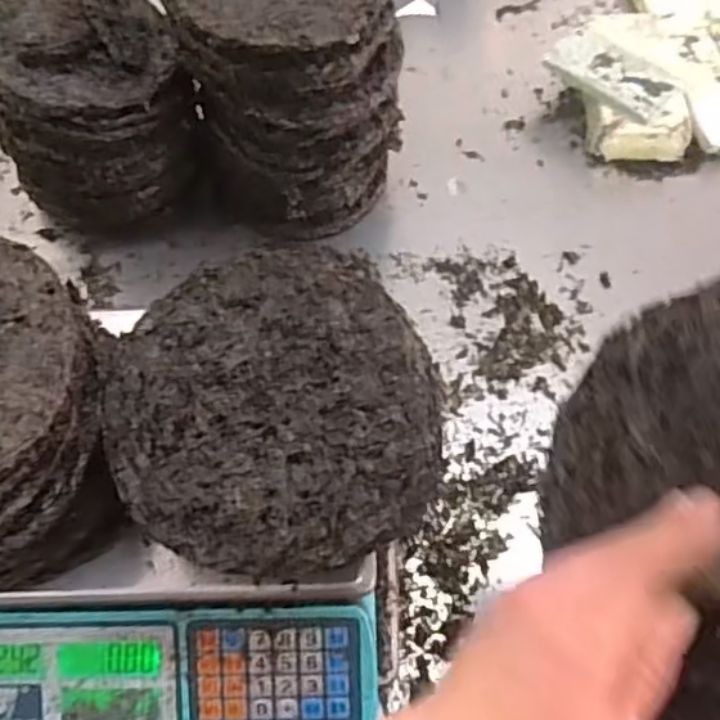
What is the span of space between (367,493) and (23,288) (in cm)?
24.8

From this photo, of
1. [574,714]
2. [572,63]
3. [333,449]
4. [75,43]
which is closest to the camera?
[574,714]

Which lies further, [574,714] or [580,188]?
[580,188]

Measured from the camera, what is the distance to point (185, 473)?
44.6 centimetres

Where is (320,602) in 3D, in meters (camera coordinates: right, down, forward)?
(-0.027, 0.165, 0.530)

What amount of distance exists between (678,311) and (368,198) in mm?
497

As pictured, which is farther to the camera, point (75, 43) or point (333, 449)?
point (75, 43)

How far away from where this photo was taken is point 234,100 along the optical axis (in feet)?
2.22

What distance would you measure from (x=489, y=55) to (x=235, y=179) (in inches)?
16.19

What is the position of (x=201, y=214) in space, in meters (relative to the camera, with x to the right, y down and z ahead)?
(-0.180, -0.165, 0.847)

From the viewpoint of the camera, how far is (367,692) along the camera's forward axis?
542 millimetres

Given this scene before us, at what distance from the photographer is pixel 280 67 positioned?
0.65 meters

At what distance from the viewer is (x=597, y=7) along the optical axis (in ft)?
3.34

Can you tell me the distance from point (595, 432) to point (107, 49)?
55.1 centimetres

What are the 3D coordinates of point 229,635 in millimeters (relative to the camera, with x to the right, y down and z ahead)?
(-91, 191, 537)

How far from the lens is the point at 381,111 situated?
76.5cm

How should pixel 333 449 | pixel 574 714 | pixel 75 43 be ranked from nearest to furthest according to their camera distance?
pixel 574 714 → pixel 333 449 → pixel 75 43

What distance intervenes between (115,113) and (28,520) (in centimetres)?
39.4

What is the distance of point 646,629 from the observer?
299 millimetres

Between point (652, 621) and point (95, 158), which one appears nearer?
point (652, 621)

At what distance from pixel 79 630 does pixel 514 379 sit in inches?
18.08

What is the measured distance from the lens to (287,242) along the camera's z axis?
835 mm

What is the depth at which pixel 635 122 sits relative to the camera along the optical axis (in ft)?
2.80
